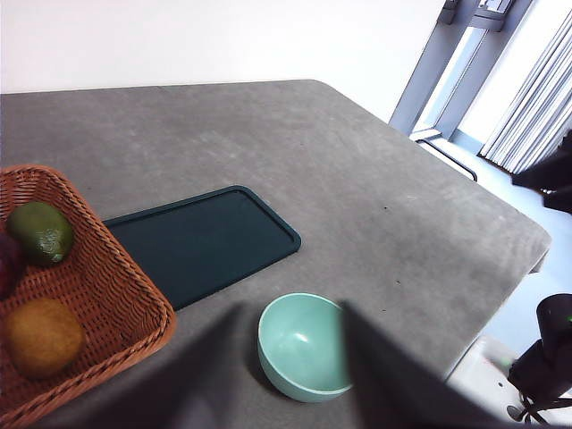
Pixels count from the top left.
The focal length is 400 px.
how long is the thing, the green fruit near column 37, row 223
I need it in cm. A rough figure will do. Spell it out. -> Seven centimetres
Tell me how far into the scene the red apple near column 12, row 263 sits, measured from the camera. I need it in cm. A rough figure will do. Spell it out. -> Thirty-nine centimetres
Looking at this photo, what's the depth of the basket near column 123, row 313? I need it in cm. A rough figure will do. Spell it out. -> Forty-one centimetres
